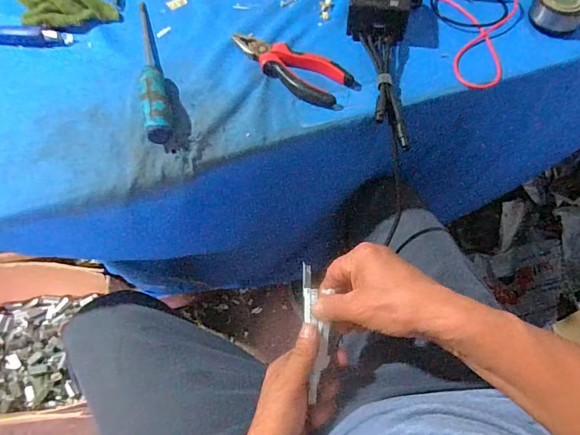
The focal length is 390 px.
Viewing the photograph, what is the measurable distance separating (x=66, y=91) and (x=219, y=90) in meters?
0.18

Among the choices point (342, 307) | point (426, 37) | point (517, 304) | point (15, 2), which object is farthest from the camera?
point (517, 304)

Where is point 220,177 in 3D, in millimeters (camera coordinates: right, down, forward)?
(-99, -58, 577)

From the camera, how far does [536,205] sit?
0.86 metres

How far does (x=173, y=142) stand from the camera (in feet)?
1.40

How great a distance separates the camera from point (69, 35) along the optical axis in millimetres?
515

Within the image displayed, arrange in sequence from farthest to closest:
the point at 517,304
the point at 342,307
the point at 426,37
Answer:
the point at 517,304 > the point at 426,37 > the point at 342,307

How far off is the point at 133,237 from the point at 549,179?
83.6 cm

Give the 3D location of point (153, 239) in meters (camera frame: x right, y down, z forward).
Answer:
(-0.180, 0.030, 0.540)

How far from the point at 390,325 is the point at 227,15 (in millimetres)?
442

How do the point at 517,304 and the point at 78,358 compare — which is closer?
the point at 78,358

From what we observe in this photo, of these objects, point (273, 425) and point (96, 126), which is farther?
point (96, 126)

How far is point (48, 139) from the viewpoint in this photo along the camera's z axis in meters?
0.45

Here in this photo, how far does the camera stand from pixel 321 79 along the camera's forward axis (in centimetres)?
45.7

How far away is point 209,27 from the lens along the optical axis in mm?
517

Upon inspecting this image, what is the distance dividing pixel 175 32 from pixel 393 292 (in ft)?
1.41

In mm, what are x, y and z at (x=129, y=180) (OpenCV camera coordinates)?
(-162, -37, 415)

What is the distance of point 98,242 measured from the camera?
19.23 inches

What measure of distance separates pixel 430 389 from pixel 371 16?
1.383 feet

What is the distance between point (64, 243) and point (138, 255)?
0.331ft

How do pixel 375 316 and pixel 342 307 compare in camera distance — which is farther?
pixel 342 307

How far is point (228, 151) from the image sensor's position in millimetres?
432

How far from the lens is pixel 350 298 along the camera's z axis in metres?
0.34
